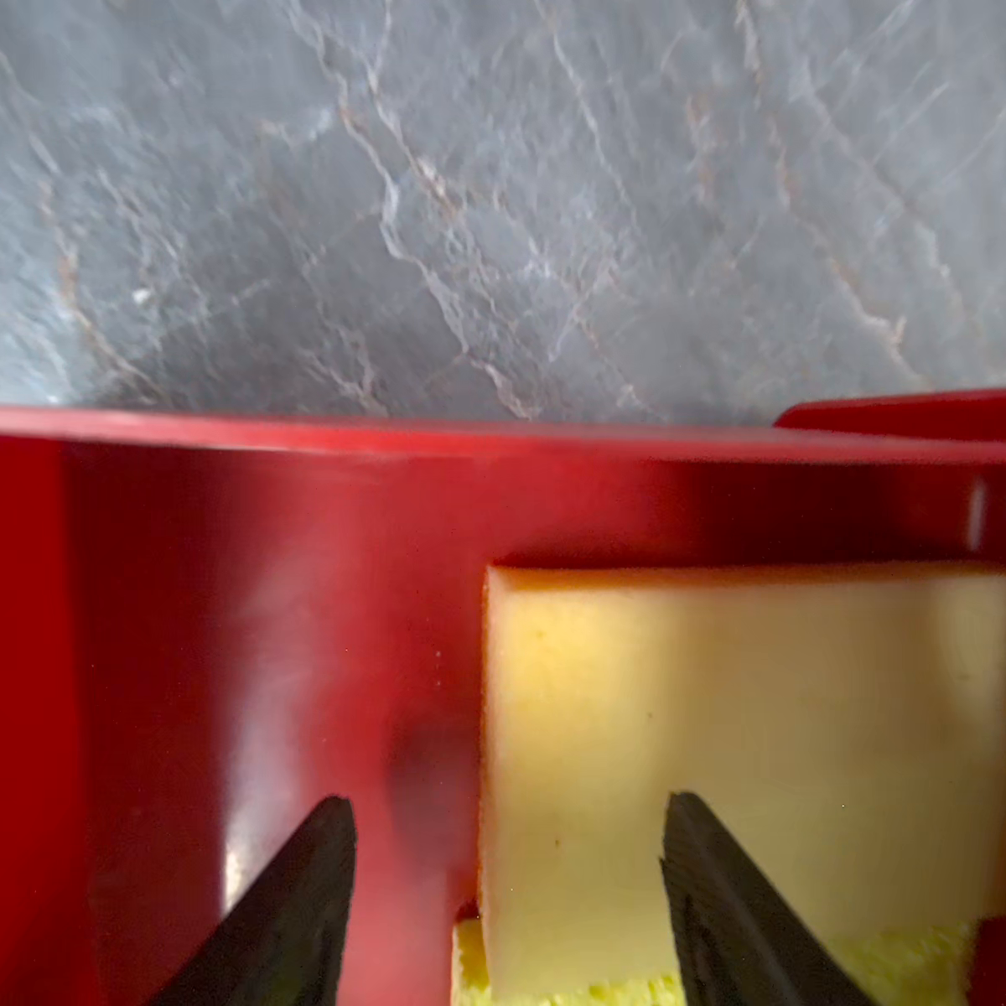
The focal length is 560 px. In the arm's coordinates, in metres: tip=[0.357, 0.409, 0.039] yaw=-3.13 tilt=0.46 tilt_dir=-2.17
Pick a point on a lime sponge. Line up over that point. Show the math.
Lime sponge: pixel (909, 969)
Where the gripper would land: (511, 815)
Error right in the picture ≈ 0.087 m
Error up in the picture ≈ -0.043 m
Picture right, in the arm's axes = (cos(yaw), sin(yaw)) = (cos(-3.13), sin(-3.13)) = (-1.000, -0.012)
Picture up, in the arm's axes = (-sin(yaw), cos(yaw)) = (0.012, -1.000)
Move = error right × picture right + error up × picture up = 0.087 × (-1.000, -0.012) + (-0.043) × (0.012, -1.000) = (-0.088, 0.042) m
New position = tip + move = (0.357, 0.409) + (-0.088, 0.042) = (0.269, 0.451) m
Distance to move = √((-0.088)² + 0.042²) = 0.098 m
Lined up before the move (within 0.02 m)? 0.098 ≥ 0.02, so no
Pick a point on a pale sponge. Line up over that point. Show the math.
Pale sponge: pixel (825, 697)
Where the gripper would land: (511, 815)
Error right in the picture ≈ 0.058 m
Error up in the picture ≈ 0.016 m
Picture right, in the arm's axes = (cos(yaw), sin(yaw)) = (cos(-3.13), sin(-3.13)) = (-1.000, -0.012)
Picture up, in the arm's axes = (-sin(yaw), cos(yaw)) = (0.012, -1.000)
Move = error right × picture right + error up × picture up = 0.058 × (-1.000, -0.012) + 0.016 × (0.012, -1.000) = (-0.058, -0.017) m
New position = tip + move = (0.357, 0.409) + (-0.058, -0.017) = (0.299, 0.392) m
Distance to move = √((-0.058)² + (-0.017)²) = 0.060 m
Lined up before the move (within 0.02 m)? 0.060 ≥ 0.02, so no
